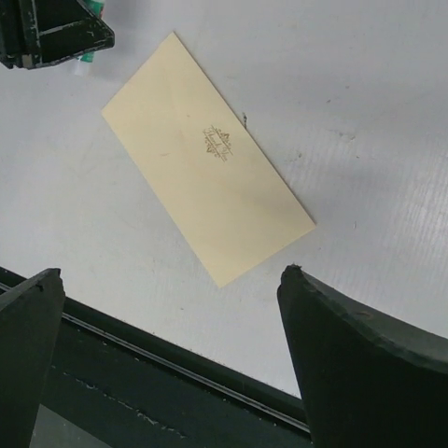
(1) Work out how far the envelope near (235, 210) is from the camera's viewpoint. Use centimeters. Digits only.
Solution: 37
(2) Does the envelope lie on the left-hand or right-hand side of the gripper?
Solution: right
